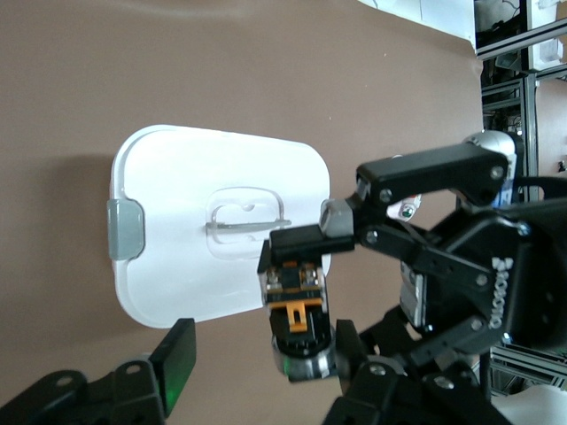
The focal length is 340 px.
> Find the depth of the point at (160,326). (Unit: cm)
39.0
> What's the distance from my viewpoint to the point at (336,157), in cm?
79.1
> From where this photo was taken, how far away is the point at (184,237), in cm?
40.6
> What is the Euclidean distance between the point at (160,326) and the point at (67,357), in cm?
18.2
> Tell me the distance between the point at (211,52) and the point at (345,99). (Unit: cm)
34.6
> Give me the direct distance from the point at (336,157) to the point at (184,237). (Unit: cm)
47.9
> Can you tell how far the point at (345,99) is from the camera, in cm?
80.9
